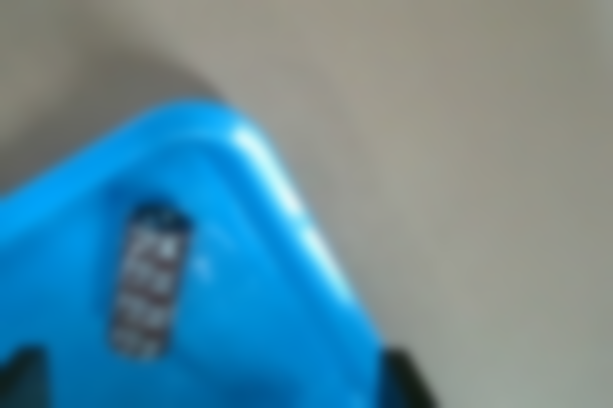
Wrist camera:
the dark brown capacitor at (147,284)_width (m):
0.025
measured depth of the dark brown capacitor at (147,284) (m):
0.228
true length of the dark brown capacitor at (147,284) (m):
0.065
